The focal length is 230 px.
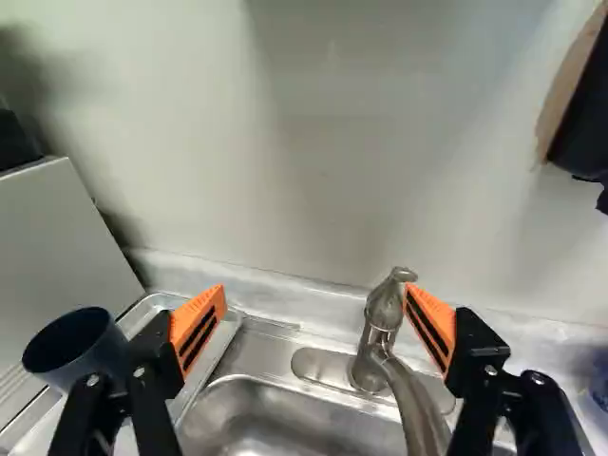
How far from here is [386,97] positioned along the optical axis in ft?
0.82

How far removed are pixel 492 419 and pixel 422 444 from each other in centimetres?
9.7

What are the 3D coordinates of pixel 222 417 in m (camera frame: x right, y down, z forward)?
(-0.158, 0.307, 0.392)

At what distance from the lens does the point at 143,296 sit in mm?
488

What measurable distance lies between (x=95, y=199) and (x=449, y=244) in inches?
26.24

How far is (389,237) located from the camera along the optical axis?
344 mm

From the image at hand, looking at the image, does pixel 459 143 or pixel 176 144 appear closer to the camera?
pixel 459 143

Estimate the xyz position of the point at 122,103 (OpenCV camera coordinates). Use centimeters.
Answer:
(-28.5, -20.7, 32.8)

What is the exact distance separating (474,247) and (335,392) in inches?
11.95

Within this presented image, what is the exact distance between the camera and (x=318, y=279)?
426 mm

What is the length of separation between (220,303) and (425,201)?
0.28m

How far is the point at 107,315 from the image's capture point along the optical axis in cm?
28.3

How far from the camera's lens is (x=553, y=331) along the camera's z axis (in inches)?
13.39

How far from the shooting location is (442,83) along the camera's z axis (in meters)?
0.23

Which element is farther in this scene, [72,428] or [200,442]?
[200,442]

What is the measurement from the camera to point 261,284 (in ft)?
1.43

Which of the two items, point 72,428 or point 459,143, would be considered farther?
point 459,143
